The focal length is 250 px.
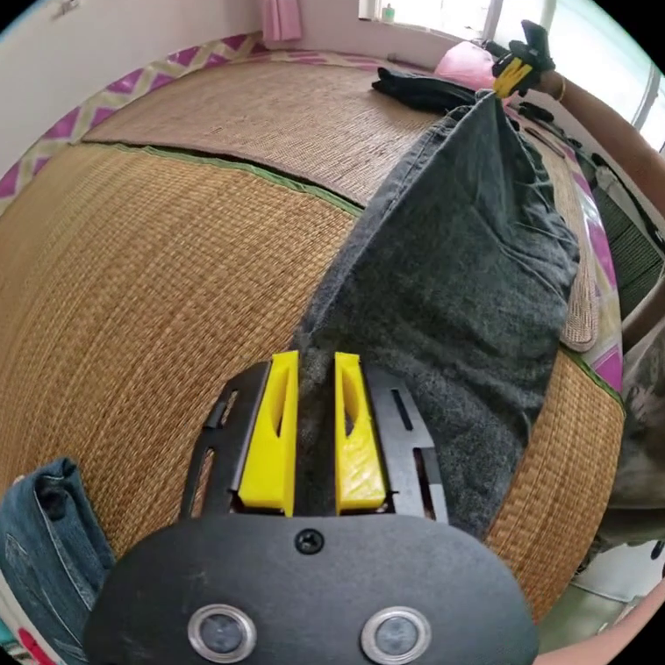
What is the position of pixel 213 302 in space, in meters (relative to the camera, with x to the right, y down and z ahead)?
(-0.132, -0.035, 0.257)

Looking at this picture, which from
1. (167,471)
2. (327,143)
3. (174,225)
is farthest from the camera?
(327,143)

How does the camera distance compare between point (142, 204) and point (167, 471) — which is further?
point (142, 204)

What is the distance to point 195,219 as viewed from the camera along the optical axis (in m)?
0.308

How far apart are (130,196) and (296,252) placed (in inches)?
15.53

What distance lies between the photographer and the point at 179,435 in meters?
0.203

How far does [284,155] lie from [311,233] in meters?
0.221

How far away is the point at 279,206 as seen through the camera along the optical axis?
32.1 centimetres

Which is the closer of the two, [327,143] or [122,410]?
[122,410]

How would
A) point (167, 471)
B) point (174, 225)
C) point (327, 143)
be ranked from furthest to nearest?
1. point (327, 143)
2. point (174, 225)
3. point (167, 471)

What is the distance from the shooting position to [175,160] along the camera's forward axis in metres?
0.388

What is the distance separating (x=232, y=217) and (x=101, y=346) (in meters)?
0.248

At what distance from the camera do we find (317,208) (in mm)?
321

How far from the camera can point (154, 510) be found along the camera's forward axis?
0.561ft

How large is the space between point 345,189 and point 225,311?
0.253 metres

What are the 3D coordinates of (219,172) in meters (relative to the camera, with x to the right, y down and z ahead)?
(-0.192, -0.285, 0.358)

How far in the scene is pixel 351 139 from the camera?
0.423m

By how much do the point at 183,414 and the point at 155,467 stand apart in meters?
0.067

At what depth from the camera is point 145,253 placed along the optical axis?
28.4cm

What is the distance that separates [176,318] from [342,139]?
1.517ft

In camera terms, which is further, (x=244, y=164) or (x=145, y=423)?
(x=244, y=164)

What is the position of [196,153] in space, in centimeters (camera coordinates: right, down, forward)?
(-27.6, -38.1, 39.6)

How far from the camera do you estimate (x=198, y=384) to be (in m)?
0.223
